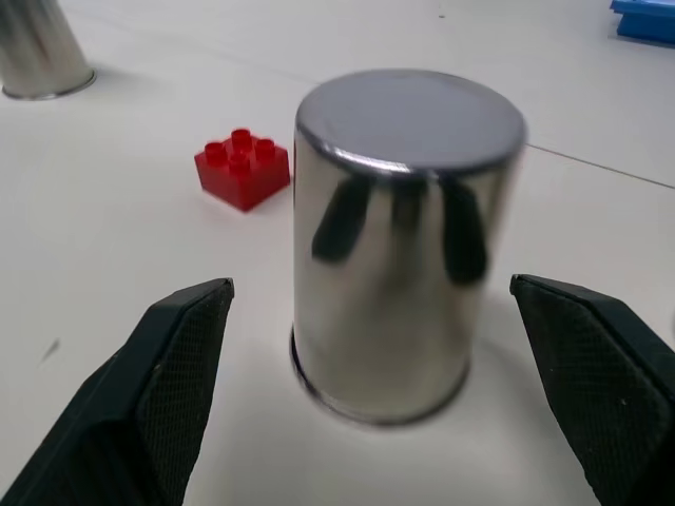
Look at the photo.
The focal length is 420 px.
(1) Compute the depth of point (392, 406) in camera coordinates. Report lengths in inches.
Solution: 4.6 inches
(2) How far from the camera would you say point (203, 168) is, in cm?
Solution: 20.1 centimetres
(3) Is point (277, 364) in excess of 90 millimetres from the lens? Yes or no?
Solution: yes
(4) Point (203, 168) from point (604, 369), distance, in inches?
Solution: 7.2 inches
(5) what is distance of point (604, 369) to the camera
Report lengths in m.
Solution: 0.068 metres
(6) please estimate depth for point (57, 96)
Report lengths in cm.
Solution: 29.5 centimetres
